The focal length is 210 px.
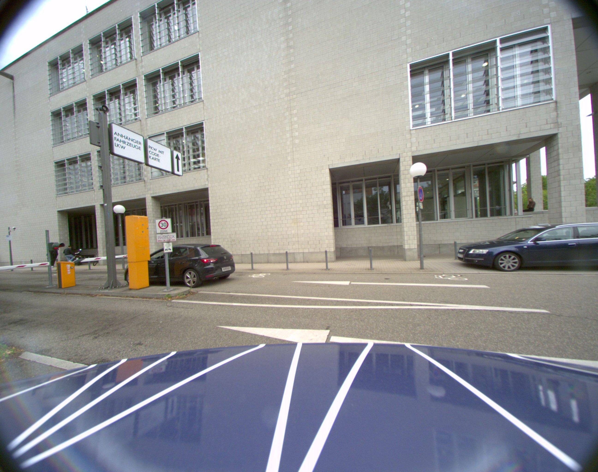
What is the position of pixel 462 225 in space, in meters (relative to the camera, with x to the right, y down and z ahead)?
(8.51, -0.70, 11.02)

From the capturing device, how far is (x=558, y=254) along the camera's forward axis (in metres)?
6.29

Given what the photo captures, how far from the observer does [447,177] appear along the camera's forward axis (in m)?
14.6

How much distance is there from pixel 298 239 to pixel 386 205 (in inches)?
485

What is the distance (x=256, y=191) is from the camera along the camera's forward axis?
11.9 metres

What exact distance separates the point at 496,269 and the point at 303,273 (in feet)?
22.2

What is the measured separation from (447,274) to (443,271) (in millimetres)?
439

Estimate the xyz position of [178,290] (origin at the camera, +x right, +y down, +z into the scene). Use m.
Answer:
(-4.15, 1.78, 7.18)

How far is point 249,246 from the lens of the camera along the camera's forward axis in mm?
12137

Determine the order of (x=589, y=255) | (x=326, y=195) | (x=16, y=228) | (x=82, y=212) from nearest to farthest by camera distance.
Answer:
(x=589, y=255), (x=326, y=195), (x=82, y=212), (x=16, y=228)

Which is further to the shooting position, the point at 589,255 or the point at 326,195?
the point at 326,195

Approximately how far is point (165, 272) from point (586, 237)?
14.1 meters

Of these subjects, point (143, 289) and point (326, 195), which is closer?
point (143, 289)

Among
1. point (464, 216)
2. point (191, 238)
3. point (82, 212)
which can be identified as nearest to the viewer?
point (464, 216)

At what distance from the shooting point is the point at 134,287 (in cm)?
625

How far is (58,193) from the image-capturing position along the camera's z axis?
58.5 feet

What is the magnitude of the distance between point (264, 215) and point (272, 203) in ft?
2.62

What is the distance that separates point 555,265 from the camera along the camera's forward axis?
6.29 metres

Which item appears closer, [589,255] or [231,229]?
[589,255]

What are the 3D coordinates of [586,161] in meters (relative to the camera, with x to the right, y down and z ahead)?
(10.32, -2.77, 7.57)

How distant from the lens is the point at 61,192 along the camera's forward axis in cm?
1807

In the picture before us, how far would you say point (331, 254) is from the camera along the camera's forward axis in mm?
10637

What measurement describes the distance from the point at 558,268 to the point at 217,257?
34.8 feet
